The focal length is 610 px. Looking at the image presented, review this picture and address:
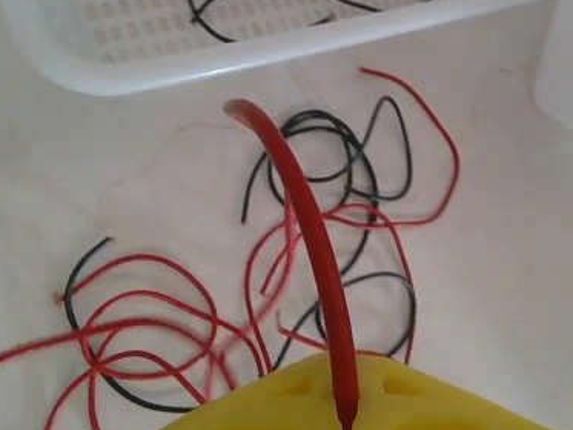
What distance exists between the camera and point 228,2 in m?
0.382

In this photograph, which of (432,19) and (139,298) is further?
(139,298)

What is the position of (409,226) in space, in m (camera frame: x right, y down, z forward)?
(0.083, 0.008, 0.403)

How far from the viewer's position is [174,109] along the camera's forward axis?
0.366m

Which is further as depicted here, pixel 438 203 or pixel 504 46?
pixel 504 46

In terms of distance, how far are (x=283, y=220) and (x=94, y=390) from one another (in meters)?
0.139

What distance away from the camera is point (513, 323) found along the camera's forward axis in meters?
0.416

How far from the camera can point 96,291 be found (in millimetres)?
337

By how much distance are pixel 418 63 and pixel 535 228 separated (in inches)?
5.89

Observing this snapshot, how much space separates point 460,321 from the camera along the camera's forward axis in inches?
15.89

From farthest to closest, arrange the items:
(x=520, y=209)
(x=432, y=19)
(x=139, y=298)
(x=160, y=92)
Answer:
(x=520, y=209) > (x=160, y=92) > (x=139, y=298) > (x=432, y=19)

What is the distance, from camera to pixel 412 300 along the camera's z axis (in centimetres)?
39.2

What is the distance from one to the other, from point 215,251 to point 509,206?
21.8 cm

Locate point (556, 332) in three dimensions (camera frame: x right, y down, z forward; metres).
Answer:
(0.195, 0.085, 0.427)

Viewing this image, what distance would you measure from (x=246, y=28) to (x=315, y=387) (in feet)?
1.095

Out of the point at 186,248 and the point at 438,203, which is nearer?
the point at 186,248

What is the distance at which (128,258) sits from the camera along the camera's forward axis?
343mm

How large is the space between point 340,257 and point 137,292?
0.124 meters

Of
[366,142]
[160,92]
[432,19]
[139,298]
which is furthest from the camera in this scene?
[366,142]

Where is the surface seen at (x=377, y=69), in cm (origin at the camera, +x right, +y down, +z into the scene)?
(6.4, -10.2, 41.6)

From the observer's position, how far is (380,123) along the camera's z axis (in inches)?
16.15

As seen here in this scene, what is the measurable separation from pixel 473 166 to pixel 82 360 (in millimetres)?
283

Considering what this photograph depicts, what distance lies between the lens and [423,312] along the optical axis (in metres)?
0.396
